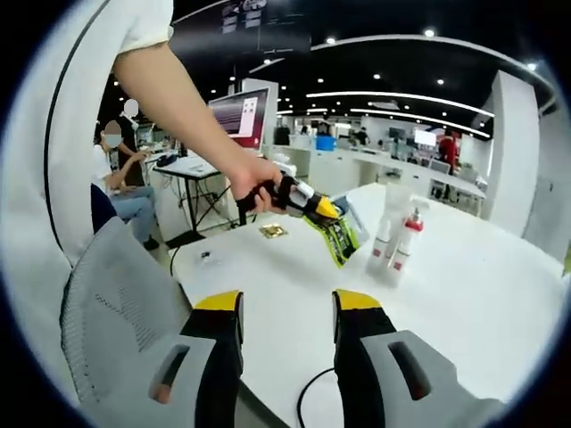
Operator: How far from the camera would you say the surface at 352,259 is, in meters? No need to be exact. Reply in plain English.
Robot: Looking through the camera, the surface at 352,259 is about 0.4 m away.
Operator: Guess how far the surface at 418,181 is from the lens. (in meters) No need to be exact. Reply in plain English.
Robot: Looking through the camera, the surface at 418,181 is about 1.8 m away.
Operator: Is it the surface at 296,124 or the surface at 276,69 that's closer to the camera? Reply in plain English.
Robot: Comparing the surface at 296,124 and the surface at 276,69, the smaller distance from the camera belongs to the surface at 276,69.
Operator: how far between the surface at 210,289 and the surface at 276,69
(in meters) No need to be exact. Reply in plain English.
Robot: The Euclidean distance from the surface at 210,289 to the surface at 276,69 measures 4.8 m.
Operator: nearer the camera? the surface at 437,123 or the surface at 258,289
Reply in plain English.
Robot: Comparing the surface at 437,123 with the surface at 258,289, the nearer to the camera is the surface at 258,289.
Operator: What's the 3D distance the surface at 418,181 to the surface at 258,289, in meters? No need to be exact. Reply in plain English.
Robot: The distance of the surface at 418,181 from the surface at 258,289 is about 2.3 m.
